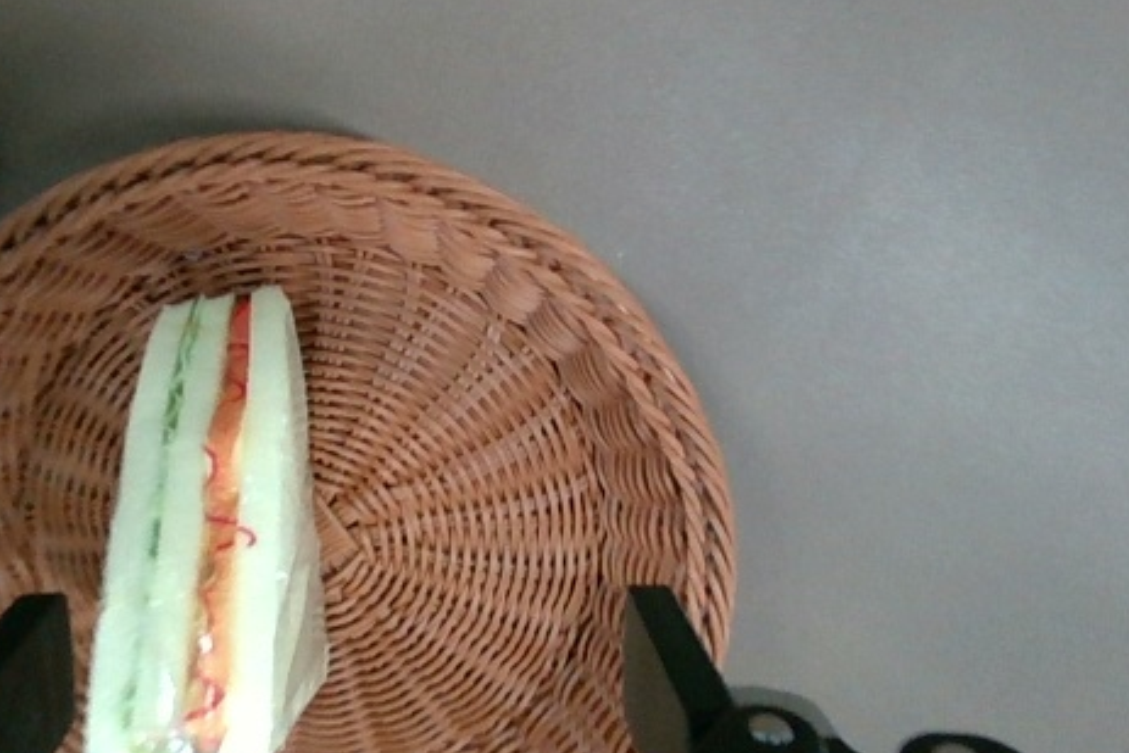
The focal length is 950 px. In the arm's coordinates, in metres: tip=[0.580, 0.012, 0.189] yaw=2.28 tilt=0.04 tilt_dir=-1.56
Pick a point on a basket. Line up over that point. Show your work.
Basket: pixel (496, 405)
Spot straight below the gripper: (453, 371)
Error right in the picture ~ 0.015 m
Error up in the picture ~ -0.013 m
Picture right, in the arm's axes = (cos(yaw), sin(yaw)) = (cos(2.28), sin(2.28)) = (-0.651, 0.759)
Picture up, in the arm's axes = (-sin(yaw), cos(yaw)) = (-0.759, -0.651)
Move = error right * picture right + error up * picture up = 0.015 * (-0.651, 0.759) + (-0.013) * (-0.759, -0.651) = (0.000, 0.020) m
New position = tip + move = (0.580, 0.012) + (0.000, 0.020) = (0.580, 0.032) m
Length of the move = sqrt(0.000**2 + 0.020**2) = 0.02000 m
Lined up before moving (within 0.02 m)? 0.02000 >= 0.02, so no
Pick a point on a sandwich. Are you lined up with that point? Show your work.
Sandwich: pixel (208, 554)
Spot straight below the gripper: (453, 371)
Error right in the picture ~ -0.066 m
Error up in the picture ~ -0.036 m
Picture right, in the arm's axes = (cos(yaw), sin(yaw)) = (cos(2.28), sin(2.28)) = (-0.651, 0.759)
Picture up, in the arm's axes = (-sin(yaw), cos(yaw)) = (-0.759, -0.651)
Move = error right * picture right + error up * picture up = -0.066 * (-0.651, 0.759) + (-0.036) * (-0.759, -0.651) = (0.070, -0.027) m
New position = tip + move = (0.580, 0.012) + (0.070, -0.027) = (0.650, -0.015) m
Length of the move = sqrt(0.070**2 + (-0.027)**2) = 0.075 m
Lined up (within 0.02 m)? 0.075 >= 0.02, so no
